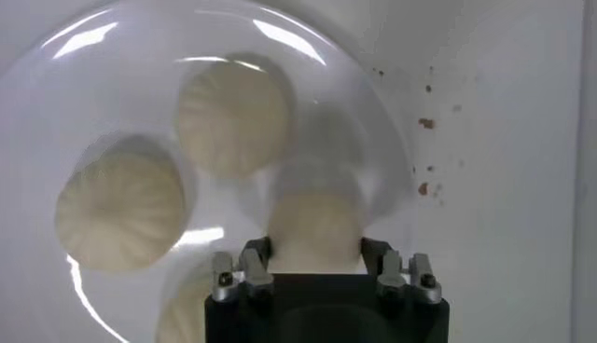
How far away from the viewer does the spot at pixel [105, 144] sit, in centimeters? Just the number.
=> 22.3
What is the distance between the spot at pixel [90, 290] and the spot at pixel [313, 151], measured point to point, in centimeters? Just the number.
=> 20.1
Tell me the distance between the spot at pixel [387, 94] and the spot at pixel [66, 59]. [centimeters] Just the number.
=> 23.8
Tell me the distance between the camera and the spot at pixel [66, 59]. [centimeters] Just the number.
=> 20.6
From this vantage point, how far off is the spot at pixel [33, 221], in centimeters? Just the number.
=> 21.9
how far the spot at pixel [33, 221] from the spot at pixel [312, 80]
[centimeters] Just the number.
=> 23.0
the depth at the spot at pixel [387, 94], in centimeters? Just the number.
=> 25.7
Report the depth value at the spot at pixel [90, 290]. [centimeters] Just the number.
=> 23.0
